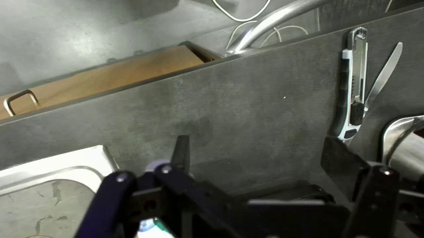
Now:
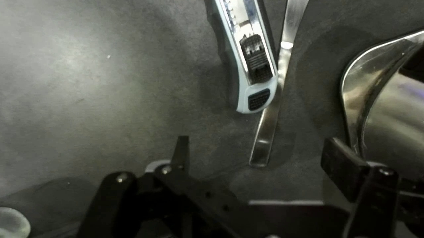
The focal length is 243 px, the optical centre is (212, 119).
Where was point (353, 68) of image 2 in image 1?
[391, 126]
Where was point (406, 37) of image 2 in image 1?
[417, 116]
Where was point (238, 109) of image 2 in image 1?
[338, 137]
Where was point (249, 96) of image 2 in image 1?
[346, 131]
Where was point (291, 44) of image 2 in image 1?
[367, 109]
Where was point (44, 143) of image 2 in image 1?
[230, 136]
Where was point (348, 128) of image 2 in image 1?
[383, 156]
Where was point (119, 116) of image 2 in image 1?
[274, 129]
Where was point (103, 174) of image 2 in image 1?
[250, 161]
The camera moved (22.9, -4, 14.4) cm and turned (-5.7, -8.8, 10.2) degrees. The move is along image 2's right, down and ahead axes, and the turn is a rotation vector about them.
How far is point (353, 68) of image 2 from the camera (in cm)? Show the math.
Same point in image 1: (391, 126)
Lens distortion: small
With the camera's turn undone = (391, 126) rotated by (5.7, 8.8, -10.2) degrees = (454, 61)
Disparity in x = 454 - 353 = 101 px
Pixels from centre = 454 - 212 = 242 px
Depth = (focal length · move right - pixels from centre · move ahead) / disparity = (243 · 22.9 - 242 · 14.4) / 101 = (5564.7 - 3484.8) / 101 = 2079.9 / 101 = 20.6 cm
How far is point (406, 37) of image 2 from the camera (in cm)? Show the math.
Same point in image 1: (417, 116)
Lens distortion: small
With the camera's turn undone = (417, 116) rotated by (5.7, 8.8, -10.2) degrees = (488, 43)
Disparity in x = 488 - 406 = 82 px
Pixels from centre = 488 - 212 = 276 px
Depth = (focal length · move right - pixels from centre · move ahead) / disparity = (243 · 22.9 - 276 · 14.4) / 82 = (5564.7 - 3974.4) / 82 = 1590.3 / 82 = 19.4 cm
